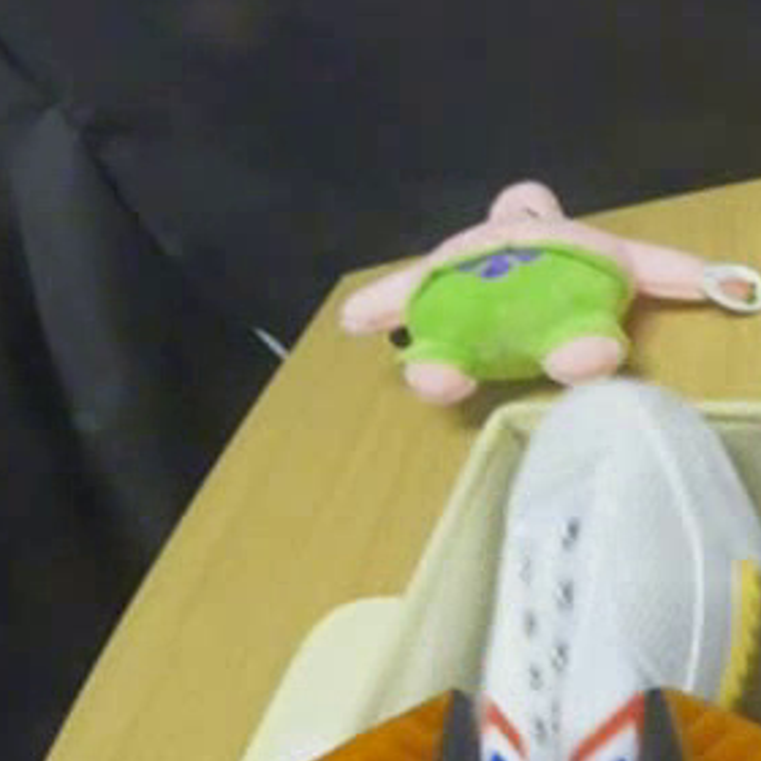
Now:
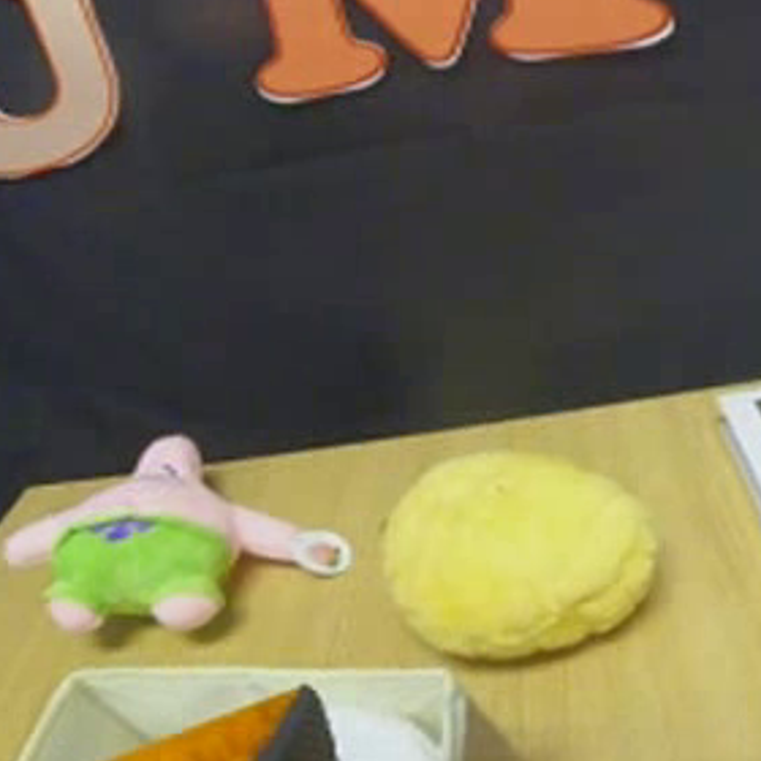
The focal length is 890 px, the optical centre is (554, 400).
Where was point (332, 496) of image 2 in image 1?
[723, 235]
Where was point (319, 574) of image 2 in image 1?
[736, 313]
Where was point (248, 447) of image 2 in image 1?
[598, 202]
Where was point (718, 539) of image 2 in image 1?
out of view
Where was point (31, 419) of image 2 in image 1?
[327, 219]
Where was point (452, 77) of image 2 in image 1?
out of view
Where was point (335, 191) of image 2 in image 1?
out of view
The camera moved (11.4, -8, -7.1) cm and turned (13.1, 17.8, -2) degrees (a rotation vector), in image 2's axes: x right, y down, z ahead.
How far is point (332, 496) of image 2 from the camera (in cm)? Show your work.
Match in image 1: (723, 235)
Lens distortion: too large to triangulate
Estimated depth ≈ 73.6 cm
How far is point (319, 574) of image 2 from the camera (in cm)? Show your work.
Match in image 1: (736, 313)
Lens distortion: too large to triangulate
Estimated depth ≈ 63.5 cm
